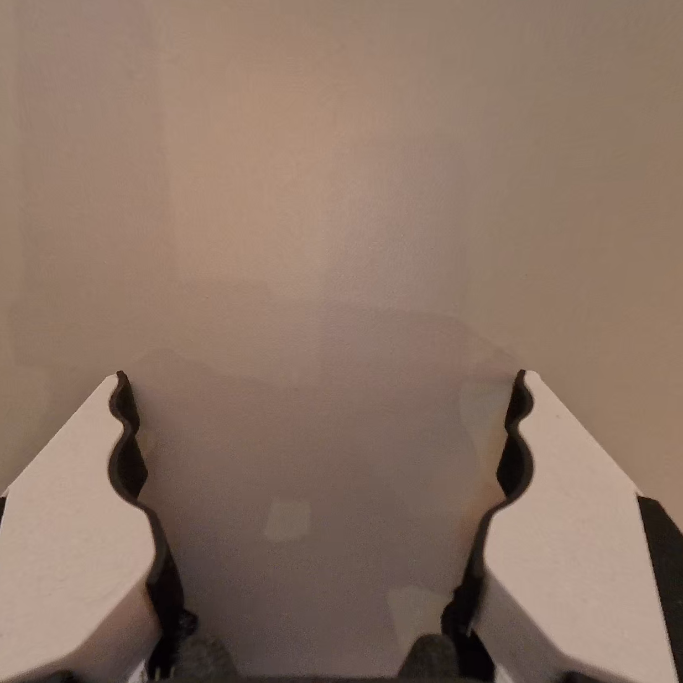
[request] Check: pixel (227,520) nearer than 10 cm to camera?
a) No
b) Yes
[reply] a
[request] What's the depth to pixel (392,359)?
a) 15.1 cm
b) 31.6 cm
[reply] a
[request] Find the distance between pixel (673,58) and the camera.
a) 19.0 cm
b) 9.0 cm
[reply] a
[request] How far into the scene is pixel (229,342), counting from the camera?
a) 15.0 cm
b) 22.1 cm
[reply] a
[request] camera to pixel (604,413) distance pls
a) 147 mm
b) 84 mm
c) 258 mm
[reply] a
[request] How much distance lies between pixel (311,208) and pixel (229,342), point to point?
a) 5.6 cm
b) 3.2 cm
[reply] a
